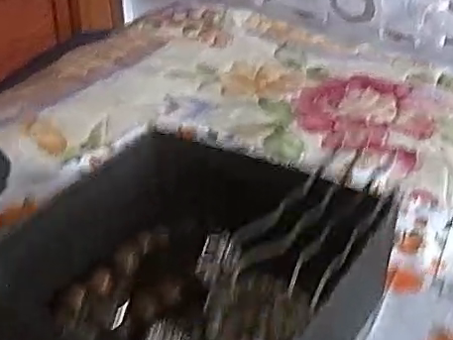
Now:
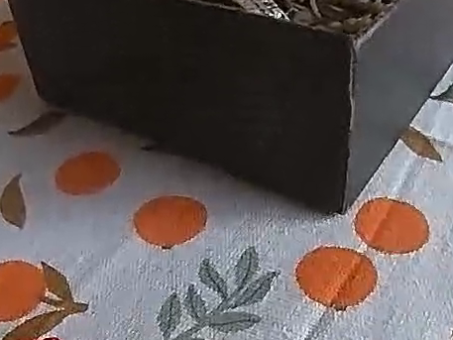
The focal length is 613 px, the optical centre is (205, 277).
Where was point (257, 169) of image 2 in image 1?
out of view
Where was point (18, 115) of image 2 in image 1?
out of view
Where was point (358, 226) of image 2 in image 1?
out of view
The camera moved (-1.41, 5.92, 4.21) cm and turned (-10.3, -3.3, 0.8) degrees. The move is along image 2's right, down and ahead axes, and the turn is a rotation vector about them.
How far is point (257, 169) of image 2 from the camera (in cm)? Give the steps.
Match in image 1: out of view, so can't triangulate
Depth ≈ 17.2 cm
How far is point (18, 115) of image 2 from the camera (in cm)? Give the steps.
Match in image 1: out of view, so can't triangulate
Depth ≈ 21.7 cm
